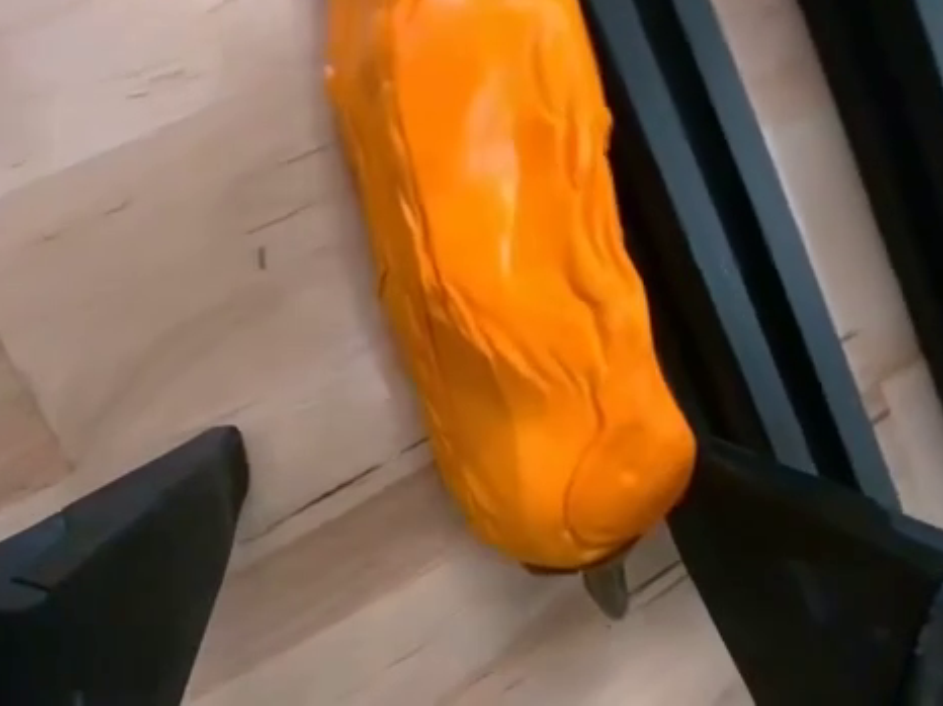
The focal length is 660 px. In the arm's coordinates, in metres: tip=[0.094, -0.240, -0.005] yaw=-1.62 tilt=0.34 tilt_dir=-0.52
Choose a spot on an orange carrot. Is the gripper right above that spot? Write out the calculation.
Orange carrot: pixel (517, 282)
Spot straight below the gripper: (462, 457)
Gap right in the picture ≈ 0.002 m
Gap up in the picture ≈ 0.028 m
Picture right, in the arm's axes = (cos(yaw), sin(yaw)) = (cos(-1.62), sin(-1.62)) = (-0.049, -0.999)
Picture up, in the arm's axes = (-sin(yaw), cos(yaw)) = (0.999, -0.049)
Move = gap right * picture right + gap up * picture up = 0.002 * (-0.049, -0.999) + 0.028 * (0.999, -0.049) = (0.028, -0.003) m
New position = tip + move = (0.094, -0.240) + (0.028, -0.003) = (0.122, -0.243) m
Distance to move = sqrt(0.028^2 + (-0.003)^2) = 0.028 m
Lined up (within 0.02 m)? 0.028 >= 0.02, so no
